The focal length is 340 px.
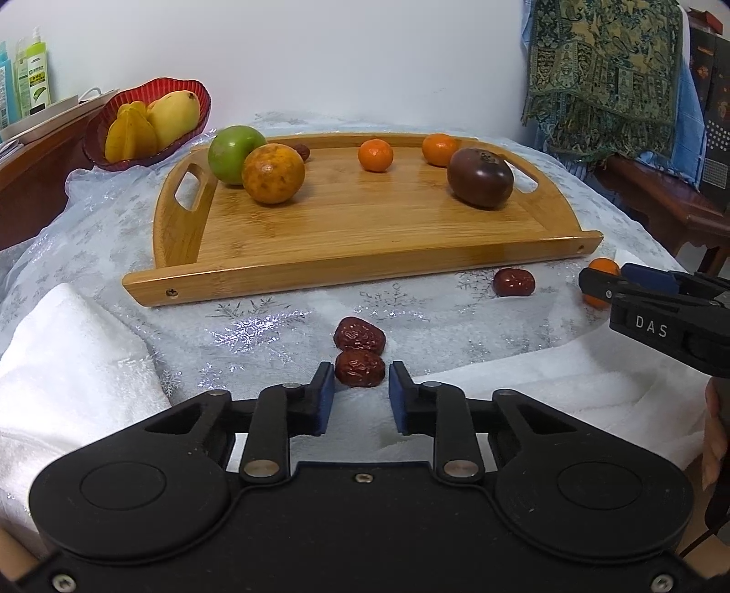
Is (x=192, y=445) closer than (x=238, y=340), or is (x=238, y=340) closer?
(x=192, y=445)

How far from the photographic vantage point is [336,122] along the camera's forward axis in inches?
24.64

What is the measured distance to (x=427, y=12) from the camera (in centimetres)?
53.0

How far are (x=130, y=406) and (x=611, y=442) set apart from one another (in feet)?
0.57

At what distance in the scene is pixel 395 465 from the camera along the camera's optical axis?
0.204 feet

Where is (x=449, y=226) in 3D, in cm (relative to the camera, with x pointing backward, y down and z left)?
(-27.0, -5.0, -7.1)

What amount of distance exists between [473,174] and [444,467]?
270 millimetres

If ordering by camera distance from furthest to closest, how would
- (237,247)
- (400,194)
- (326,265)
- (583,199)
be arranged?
(583,199) > (400,194) > (237,247) > (326,265)

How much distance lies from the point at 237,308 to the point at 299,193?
0.455ft

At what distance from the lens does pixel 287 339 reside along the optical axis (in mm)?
186

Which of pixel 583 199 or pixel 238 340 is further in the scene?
pixel 583 199

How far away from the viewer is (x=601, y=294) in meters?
0.18

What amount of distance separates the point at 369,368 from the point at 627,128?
93.1 centimetres

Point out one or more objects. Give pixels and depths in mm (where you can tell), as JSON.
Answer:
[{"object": "dark purple fruit", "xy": [481, 178], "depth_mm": 277}, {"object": "red bowl", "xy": [136, 123], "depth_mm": 327}, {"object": "red date", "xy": [302, 151]}, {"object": "bamboo tray", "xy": [356, 237]}, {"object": "green apple", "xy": [232, 153], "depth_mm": 269}]

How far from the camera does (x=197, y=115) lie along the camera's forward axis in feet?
1.30

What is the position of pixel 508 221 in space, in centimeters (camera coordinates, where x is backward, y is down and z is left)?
(-28.6, -6.0, -13.2)

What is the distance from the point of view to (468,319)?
0.21 metres

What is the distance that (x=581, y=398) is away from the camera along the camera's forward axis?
156 millimetres
